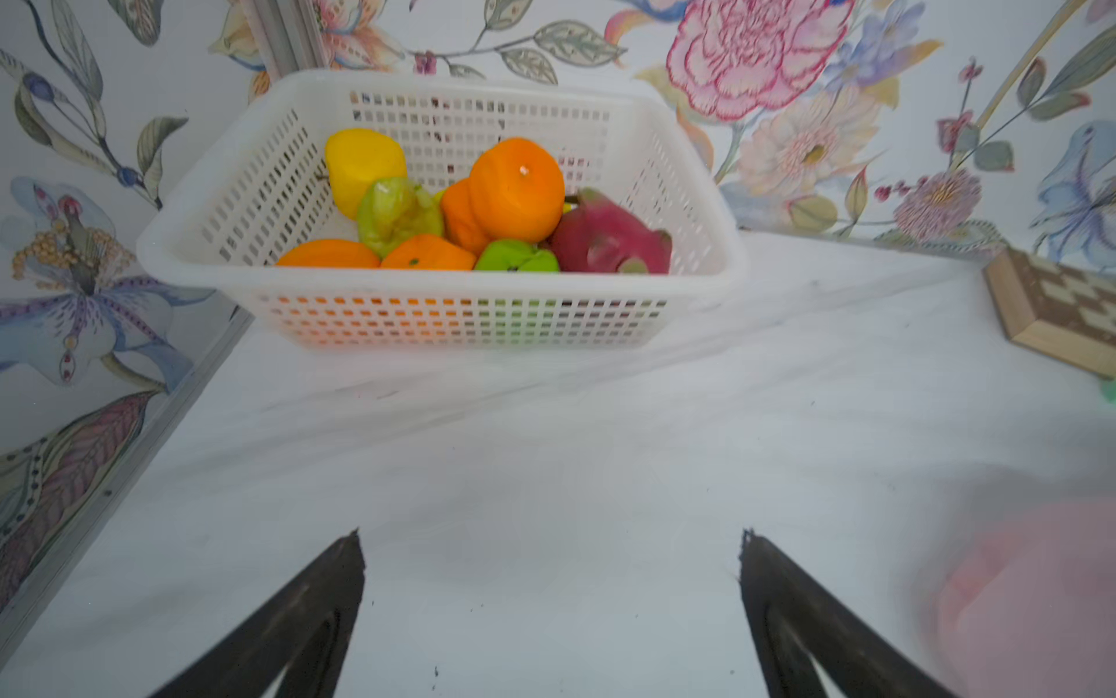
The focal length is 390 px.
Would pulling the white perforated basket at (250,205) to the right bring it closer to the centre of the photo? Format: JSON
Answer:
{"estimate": "yes"}
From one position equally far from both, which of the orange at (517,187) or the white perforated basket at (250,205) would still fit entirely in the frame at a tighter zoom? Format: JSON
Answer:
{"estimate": "the orange"}
